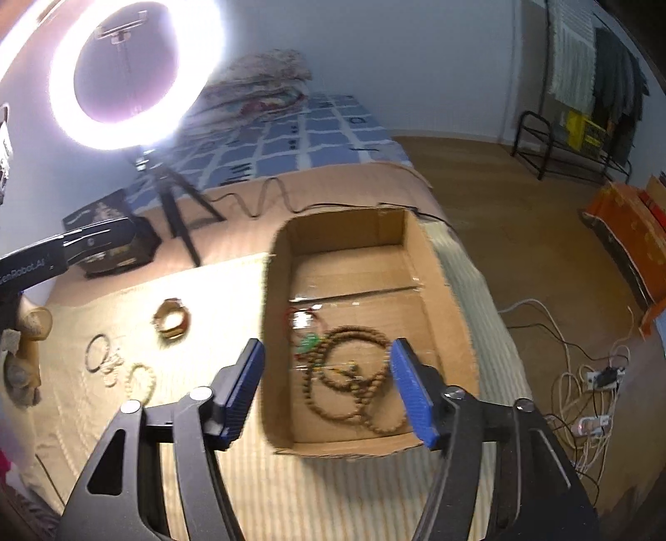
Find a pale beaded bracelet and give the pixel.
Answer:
[141, 380]

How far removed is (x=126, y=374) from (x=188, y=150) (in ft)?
3.04

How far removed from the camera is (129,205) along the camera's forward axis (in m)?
0.34

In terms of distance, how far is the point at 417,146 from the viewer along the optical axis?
1.34 m

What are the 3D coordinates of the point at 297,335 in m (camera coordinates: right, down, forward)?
(-0.033, 0.065, 0.277)

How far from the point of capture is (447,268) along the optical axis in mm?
320

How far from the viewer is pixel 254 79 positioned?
0.76 m

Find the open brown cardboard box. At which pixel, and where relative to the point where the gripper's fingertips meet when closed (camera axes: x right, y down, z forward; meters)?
(441, 329), offset (0.114, 0.016, 0.107)

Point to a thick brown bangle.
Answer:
(172, 320)

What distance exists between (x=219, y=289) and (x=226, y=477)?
24.3 centimetres

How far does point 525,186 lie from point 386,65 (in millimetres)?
1052

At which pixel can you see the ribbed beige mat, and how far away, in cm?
(232, 291), 33.1 cm

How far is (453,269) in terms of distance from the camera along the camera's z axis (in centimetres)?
31.8

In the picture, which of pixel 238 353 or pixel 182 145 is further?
pixel 182 145

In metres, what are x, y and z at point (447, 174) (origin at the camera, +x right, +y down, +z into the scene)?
(0.600, -0.509, 1.110)

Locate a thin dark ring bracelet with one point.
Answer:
(96, 352)

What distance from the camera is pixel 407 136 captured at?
4.760 feet

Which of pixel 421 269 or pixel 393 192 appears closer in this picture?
pixel 421 269

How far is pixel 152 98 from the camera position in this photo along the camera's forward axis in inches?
8.51

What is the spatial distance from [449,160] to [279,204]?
1.21m

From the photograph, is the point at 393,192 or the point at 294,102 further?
the point at 294,102

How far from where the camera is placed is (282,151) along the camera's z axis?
0.66 m
